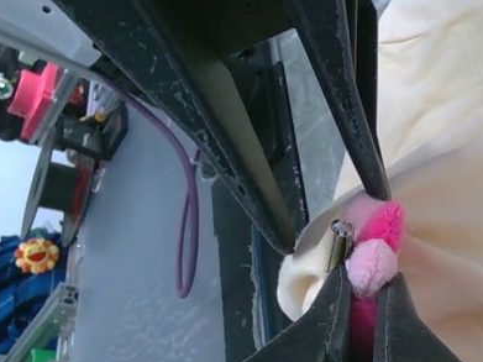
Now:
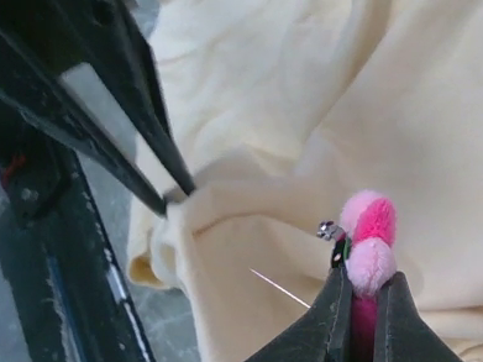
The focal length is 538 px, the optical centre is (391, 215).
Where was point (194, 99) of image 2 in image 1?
[418, 84]
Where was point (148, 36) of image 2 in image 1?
[380, 10]
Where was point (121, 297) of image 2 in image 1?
hidden
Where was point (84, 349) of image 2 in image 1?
[269, 320]
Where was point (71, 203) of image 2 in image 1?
[281, 174]
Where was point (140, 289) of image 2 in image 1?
hidden
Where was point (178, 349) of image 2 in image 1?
hidden
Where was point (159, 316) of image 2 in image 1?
hidden
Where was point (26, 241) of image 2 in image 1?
[238, 204]
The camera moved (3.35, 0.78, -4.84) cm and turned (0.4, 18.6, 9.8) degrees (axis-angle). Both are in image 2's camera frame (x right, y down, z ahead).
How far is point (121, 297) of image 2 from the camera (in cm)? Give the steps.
Same point in image 1: hidden, so can't triangulate
Depth by eye ≈ 40.1 cm
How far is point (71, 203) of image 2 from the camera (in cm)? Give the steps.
Same point in image 1: (281, 174)
Lens distortion: small
Corrected for the turn = (281, 174) rotated by (-0.4, -18.6, -9.8) degrees = (73, 211)
Disparity in y = 211 - 203 = 8 px, too small to triangulate
Depth by eye ≈ 45.2 cm
